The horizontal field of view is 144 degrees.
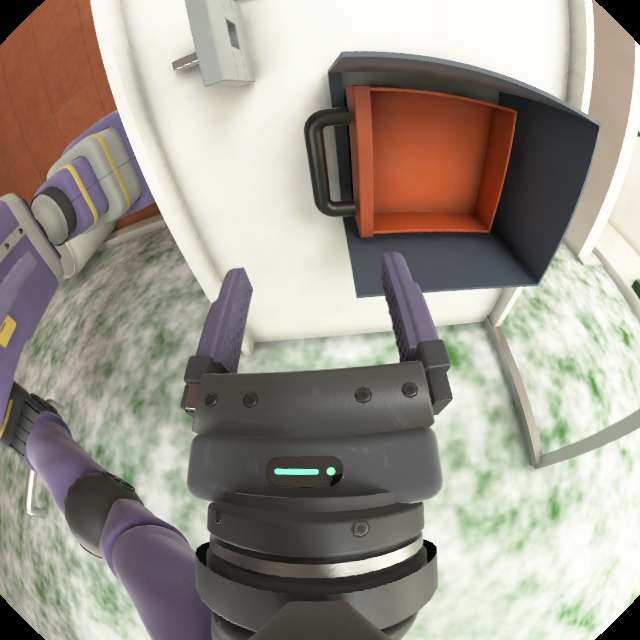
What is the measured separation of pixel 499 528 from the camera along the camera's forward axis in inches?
8.89

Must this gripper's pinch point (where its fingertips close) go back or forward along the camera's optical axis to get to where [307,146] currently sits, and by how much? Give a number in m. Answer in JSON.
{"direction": "forward", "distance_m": 0.047}

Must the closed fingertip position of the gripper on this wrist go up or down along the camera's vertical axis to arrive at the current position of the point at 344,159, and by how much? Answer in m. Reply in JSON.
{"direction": "up", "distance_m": 0.141}

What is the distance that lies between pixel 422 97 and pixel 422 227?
5.27 inches

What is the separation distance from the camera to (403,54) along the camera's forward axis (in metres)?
0.067

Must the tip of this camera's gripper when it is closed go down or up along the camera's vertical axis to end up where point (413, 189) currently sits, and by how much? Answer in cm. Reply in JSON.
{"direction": "up", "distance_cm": 11.4}

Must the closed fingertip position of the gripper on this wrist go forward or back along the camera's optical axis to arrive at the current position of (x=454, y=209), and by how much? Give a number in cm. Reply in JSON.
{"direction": "forward", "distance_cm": 12.0}

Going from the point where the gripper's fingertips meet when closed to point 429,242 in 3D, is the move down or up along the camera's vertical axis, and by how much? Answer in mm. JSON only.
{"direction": "up", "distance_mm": 53}

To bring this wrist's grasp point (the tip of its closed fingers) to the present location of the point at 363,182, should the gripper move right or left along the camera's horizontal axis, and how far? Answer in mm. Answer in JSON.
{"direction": "right", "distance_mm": 40}

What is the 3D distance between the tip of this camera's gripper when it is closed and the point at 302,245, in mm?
210

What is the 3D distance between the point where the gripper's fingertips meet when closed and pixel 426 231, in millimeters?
167

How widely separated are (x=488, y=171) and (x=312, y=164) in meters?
0.186

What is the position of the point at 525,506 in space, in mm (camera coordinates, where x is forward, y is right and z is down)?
(233, 333, 302)

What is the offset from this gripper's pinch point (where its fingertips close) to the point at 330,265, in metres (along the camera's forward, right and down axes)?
(0.224, 0.018, -0.052)

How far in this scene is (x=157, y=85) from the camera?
140mm

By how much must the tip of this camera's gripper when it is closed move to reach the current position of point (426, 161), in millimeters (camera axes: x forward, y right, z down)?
(79, 111, -135)

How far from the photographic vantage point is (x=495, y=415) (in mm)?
345

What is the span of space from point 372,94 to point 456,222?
6.27 inches

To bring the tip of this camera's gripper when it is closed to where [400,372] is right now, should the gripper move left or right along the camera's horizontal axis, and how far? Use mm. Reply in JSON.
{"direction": "right", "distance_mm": 26}

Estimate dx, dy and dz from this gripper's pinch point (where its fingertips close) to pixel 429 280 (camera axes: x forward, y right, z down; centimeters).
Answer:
(7.3, 9.6, -0.8)
